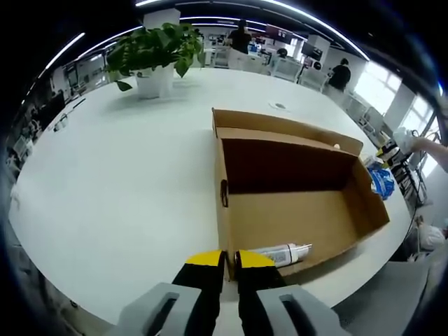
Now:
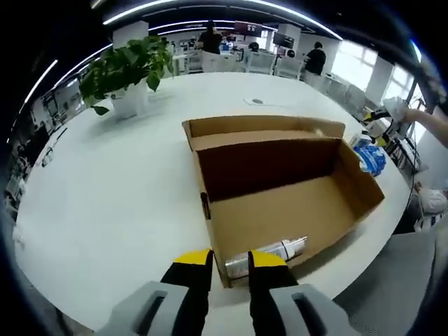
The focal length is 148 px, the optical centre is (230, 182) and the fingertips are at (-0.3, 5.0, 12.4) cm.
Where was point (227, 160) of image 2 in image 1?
[250, 154]
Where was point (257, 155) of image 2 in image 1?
[279, 155]
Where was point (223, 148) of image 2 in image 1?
[248, 141]
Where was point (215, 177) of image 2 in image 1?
[237, 168]
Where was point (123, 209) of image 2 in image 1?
[133, 187]
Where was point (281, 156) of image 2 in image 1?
[300, 161]
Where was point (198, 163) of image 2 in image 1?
[222, 151]
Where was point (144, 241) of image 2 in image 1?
[151, 223]
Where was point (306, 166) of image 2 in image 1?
[321, 177]
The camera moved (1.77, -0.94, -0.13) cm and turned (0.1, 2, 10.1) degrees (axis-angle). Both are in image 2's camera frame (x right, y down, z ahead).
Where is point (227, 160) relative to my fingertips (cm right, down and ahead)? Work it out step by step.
Same point in image 1: (250, 154)
Lens distortion: small
Corrected for the turn = (250, 154) rotated by (-0.1, -2, -10.1) degrees = (240, 152)
Shift in x = 240 - 227 = 13 px
Pixels from centre = 240 - 230 = 10 px
Depth = (focal length · move right - pixels from centre · move ahead) / shift = (148 · 1.77 - 10 · (-0.13)) / 13 = (261.96 - (-1.3)) / 13 = 263.26 / 13 = 20.3 cm
Right of the camera = (x - centre x) · depth / focal length = (227 - 230) · 20.3 / 148 = -0.4 cm
Down from the camera = (y - centre y) · depth / focal length = (160 - 182) · 20.3 / 148 = -3.0 cm
From the fingertips = (right, down, depth) - fingertips = (-0.4, -3.0, 20.3) - (-0.3, 5.0, 12.4) = (-0.1, -8.0, 7.9) cm
Is that point where the fingertips would close? no
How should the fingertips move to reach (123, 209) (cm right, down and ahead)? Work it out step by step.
Same point in image 1: (133, 187)
Lens distortion: too large to triangulate
Depth ≈ 21.2 cm
Right of the camera ≈ -19.4 cm
Down from the camera ≈ 4.9 cm
From the fingertips = (right, down, depth) - fingertips = (-19.4, 4.9, 21.2) - (-0.3, 5.0, 12.4) = (-19.1, -0.1, 8.8) cm
Is that point where the fingertips would close? no
